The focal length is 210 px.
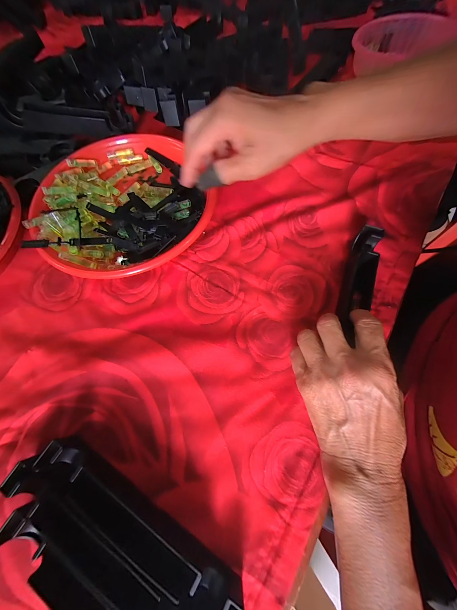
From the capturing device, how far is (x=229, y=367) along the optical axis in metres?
0.233

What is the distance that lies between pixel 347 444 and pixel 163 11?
948 mm

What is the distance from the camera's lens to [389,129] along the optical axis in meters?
0.214

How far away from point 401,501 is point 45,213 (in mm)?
476

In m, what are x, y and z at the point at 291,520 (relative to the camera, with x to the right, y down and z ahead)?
(0.054, 0.186, 0.184)

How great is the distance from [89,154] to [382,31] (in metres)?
0.611

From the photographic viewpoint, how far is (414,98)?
0.636 ft

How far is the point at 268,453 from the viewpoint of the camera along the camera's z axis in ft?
0.661

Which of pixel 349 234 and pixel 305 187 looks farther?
pixel 305 187

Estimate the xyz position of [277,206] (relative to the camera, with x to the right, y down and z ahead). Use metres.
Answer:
(0.071, -0.142, 0.308)

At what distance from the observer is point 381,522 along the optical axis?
0.149 m

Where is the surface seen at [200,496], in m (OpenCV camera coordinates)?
(-0.025, 0.175, 0.194)

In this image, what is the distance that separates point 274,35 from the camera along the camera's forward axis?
408 millimetres

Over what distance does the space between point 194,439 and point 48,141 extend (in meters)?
0.498

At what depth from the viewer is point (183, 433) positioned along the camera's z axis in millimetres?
213

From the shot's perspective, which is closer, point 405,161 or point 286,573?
point 286,573

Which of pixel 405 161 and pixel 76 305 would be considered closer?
pixel 76 305

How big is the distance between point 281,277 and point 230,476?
0.219 m

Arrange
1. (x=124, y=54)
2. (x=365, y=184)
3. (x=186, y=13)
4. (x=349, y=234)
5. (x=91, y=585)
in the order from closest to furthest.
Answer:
1. (x=91, y=585)
2. (x=349, y=234)
3. (x=365, y=184)
4. (x=124, y=54)
5. (x=186, y=13)

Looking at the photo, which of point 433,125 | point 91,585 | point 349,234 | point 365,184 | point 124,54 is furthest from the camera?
point 124,54

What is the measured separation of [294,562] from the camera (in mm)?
171

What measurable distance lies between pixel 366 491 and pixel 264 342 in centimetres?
14.1

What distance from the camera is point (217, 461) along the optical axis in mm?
203
